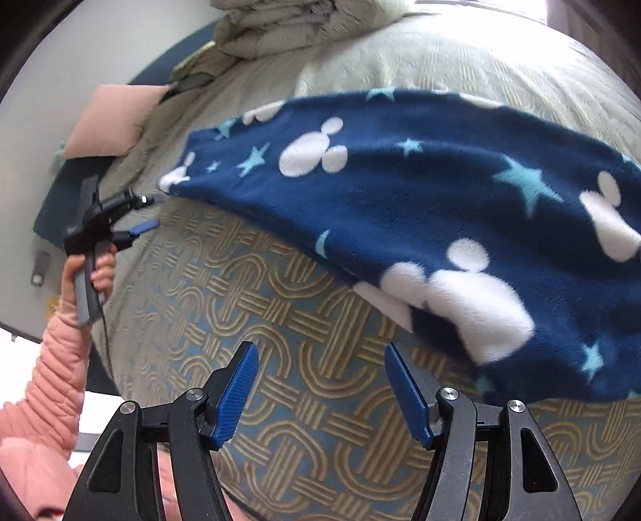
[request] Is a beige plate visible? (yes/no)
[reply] no
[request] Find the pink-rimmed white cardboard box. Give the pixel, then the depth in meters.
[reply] no pink-rimmed white cardboard box visible
